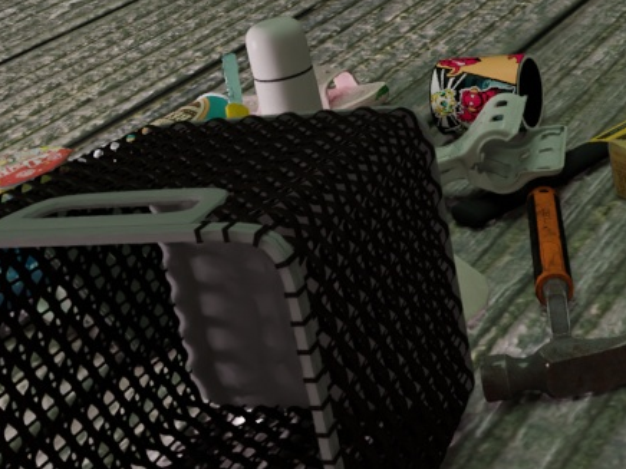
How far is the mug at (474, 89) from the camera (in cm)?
140.5
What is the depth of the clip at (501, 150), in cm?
121.4
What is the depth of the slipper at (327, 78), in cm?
157.6
